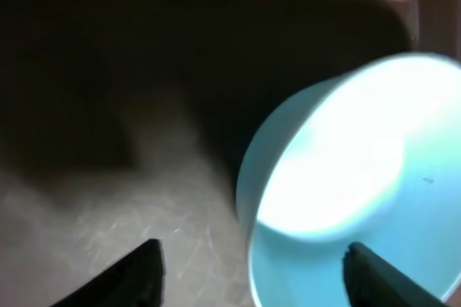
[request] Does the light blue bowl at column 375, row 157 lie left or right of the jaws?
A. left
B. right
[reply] B. right
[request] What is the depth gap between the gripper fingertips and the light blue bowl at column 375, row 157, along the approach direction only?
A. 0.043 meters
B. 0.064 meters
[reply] B. 0.064 meters
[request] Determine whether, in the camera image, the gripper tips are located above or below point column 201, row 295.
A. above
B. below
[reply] A. above
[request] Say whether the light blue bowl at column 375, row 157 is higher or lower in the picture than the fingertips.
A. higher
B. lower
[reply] A. higher
